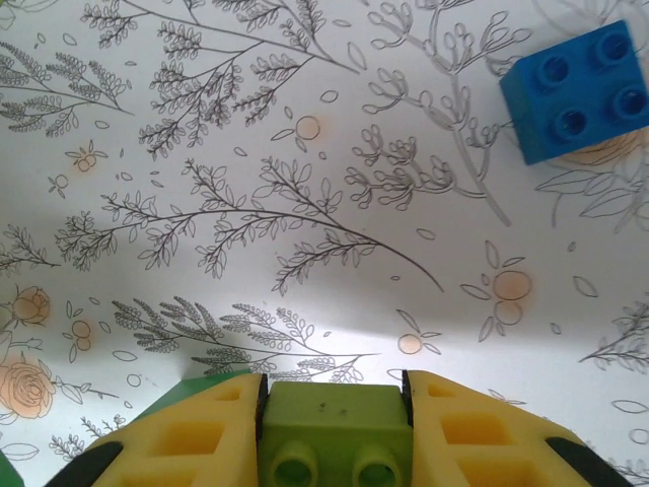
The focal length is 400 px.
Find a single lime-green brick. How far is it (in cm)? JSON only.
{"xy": [336, 431], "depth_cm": 7.7}
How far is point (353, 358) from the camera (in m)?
0.15
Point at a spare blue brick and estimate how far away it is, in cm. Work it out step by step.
Location: (573, 91)
Endpoints: (559, 44), (593, 145)
Size in pixels = √((593 - 559)² + (145 - 44)²) = 107 px
Physical size ≈ 3.1 cm
Distance = focal length · physical size / size in pixels = 400 · 3.1 / 107 = 11.6 cm
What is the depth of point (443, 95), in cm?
14.0
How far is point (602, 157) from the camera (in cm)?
13.3
